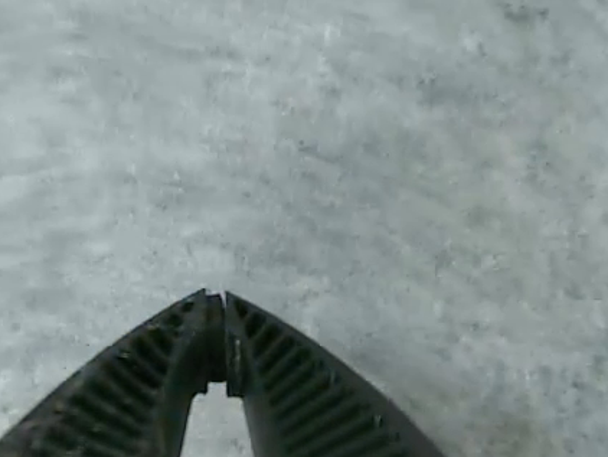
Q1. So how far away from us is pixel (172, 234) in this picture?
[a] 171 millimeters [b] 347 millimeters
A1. [a]

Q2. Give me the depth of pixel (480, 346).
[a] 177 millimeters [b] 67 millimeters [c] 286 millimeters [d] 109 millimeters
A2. [a]

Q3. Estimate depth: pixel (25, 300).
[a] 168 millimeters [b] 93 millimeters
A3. [a]

